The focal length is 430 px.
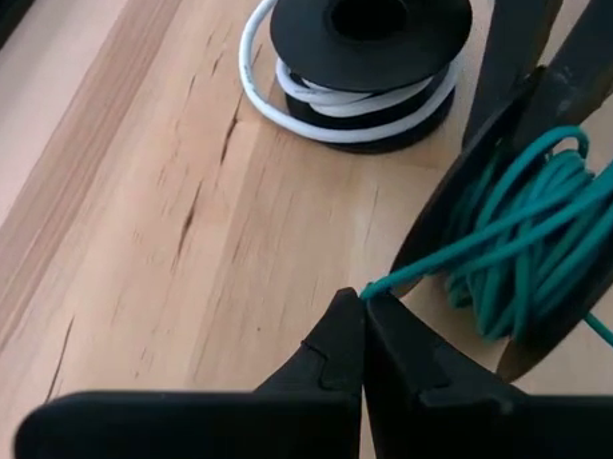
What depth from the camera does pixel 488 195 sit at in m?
0.110

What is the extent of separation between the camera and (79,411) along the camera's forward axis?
3.4 cm

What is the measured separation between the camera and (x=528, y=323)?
0.102 metres

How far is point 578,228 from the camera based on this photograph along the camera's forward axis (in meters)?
0.094

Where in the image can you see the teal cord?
(521, 228)

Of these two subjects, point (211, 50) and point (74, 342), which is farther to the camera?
point (211, 50)

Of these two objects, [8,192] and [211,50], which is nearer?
[8,192]

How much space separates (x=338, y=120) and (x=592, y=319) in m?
0.103

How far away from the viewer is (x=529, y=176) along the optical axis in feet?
0.349

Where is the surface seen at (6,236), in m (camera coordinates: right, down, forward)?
(-0.111, 0.003, 0.162)

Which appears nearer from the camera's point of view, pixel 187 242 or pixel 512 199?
pixel 512 199

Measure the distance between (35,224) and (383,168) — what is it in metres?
0.130

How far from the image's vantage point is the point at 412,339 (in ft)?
0.240

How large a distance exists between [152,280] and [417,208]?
0.092 meters

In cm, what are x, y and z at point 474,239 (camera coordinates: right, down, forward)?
(4.1, 0.2, 10.3)

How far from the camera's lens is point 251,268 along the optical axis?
0.144 meters

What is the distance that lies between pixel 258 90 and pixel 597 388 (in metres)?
0.152

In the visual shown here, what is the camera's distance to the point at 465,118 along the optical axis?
0.160 m
